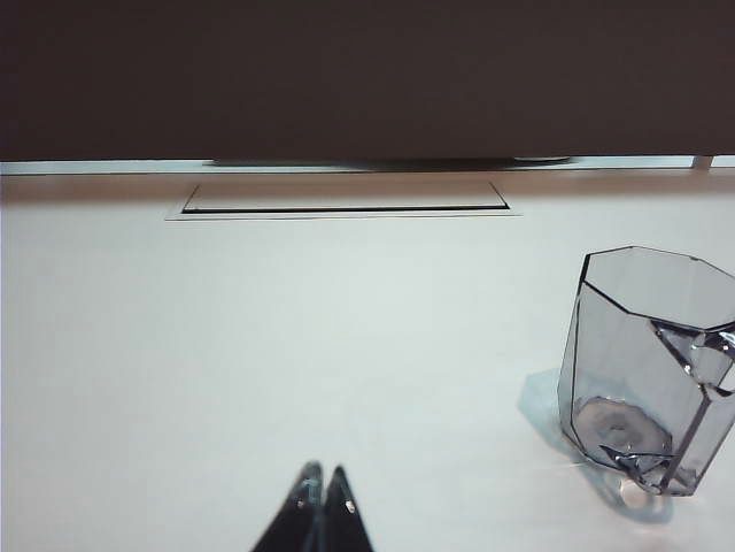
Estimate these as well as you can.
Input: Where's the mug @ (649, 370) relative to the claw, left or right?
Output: Right
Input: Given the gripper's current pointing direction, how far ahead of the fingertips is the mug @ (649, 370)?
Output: 12.1 centimeters
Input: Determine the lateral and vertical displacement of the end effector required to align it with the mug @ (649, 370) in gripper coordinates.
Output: 13.0 centimeters to the right / 7.1 centimeters down
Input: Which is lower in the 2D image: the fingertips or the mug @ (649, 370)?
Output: The fingertips
